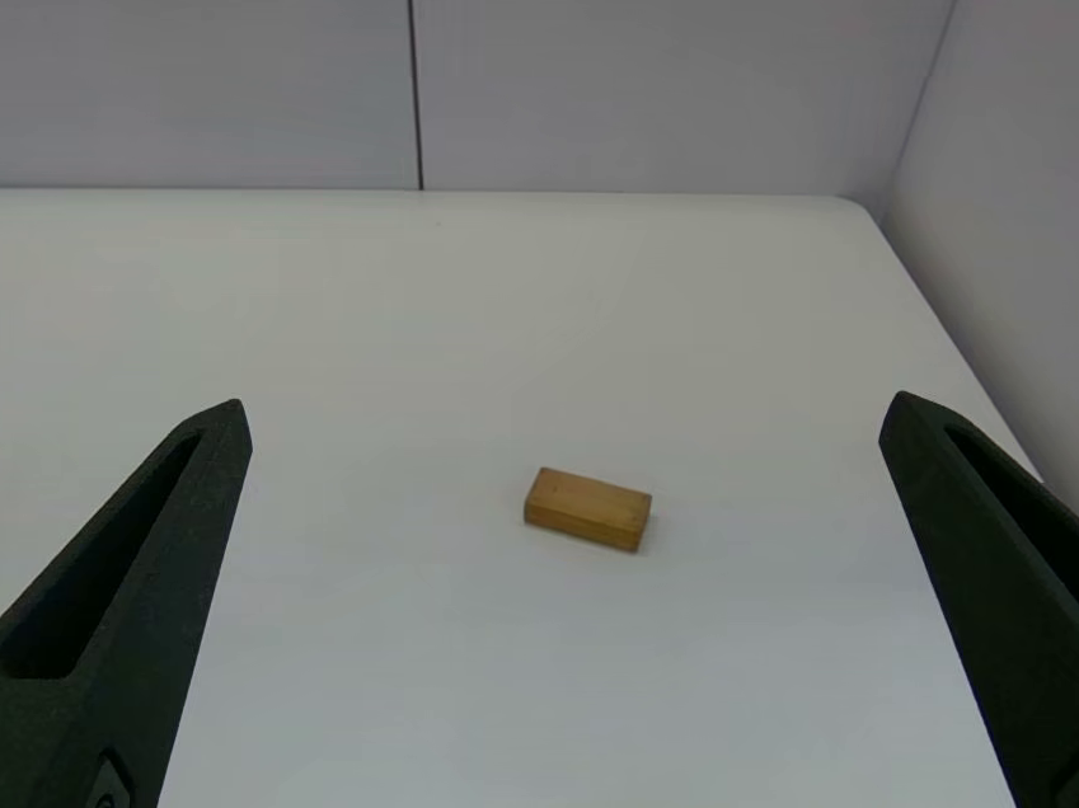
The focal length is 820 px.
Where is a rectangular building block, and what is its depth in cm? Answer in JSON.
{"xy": [583, 507], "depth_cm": 37.2}
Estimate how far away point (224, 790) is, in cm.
29.2
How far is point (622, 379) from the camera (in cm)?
47.5
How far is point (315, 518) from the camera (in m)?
0.393
